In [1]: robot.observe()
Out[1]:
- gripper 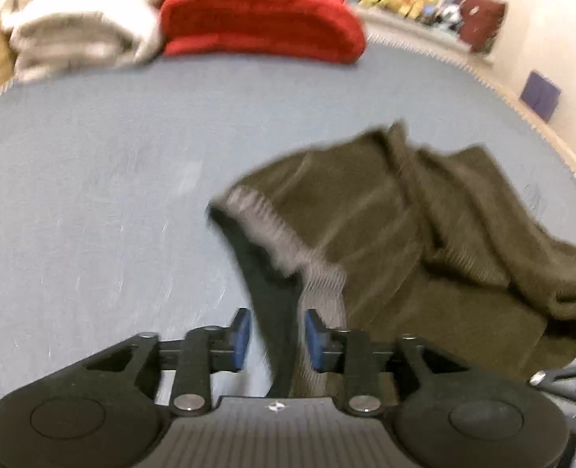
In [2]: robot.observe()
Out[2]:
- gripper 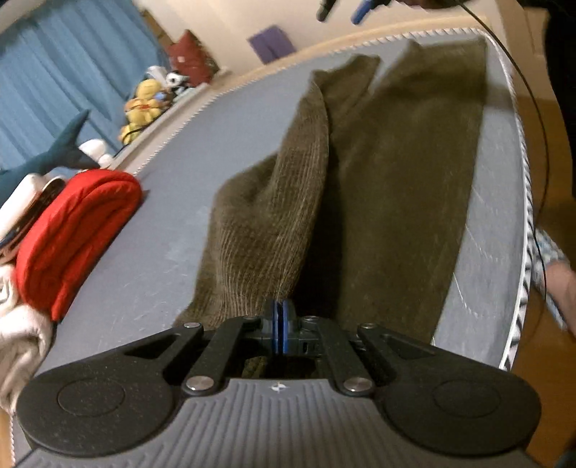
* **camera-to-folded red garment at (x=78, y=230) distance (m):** 0.680
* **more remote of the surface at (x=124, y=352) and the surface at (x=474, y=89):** surface at (x=474, y=89)
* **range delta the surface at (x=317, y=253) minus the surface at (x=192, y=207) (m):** -0.270
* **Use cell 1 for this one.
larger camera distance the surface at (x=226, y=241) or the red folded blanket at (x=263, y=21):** red folded blanket at (x=263, y=21)
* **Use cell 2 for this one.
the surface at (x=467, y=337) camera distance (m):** 0.150
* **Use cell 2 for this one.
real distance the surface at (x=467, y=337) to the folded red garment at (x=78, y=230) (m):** 0.946
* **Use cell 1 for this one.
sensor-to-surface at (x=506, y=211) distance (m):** 0.355
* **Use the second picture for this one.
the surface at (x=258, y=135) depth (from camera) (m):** 0.611
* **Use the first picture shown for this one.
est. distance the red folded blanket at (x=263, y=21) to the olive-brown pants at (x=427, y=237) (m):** 0.682
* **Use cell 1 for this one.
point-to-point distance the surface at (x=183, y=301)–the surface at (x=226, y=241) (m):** 0.077
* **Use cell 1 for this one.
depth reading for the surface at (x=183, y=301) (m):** 0.277
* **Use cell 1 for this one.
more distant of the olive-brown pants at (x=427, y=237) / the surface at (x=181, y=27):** surface at (x=181, y=27)
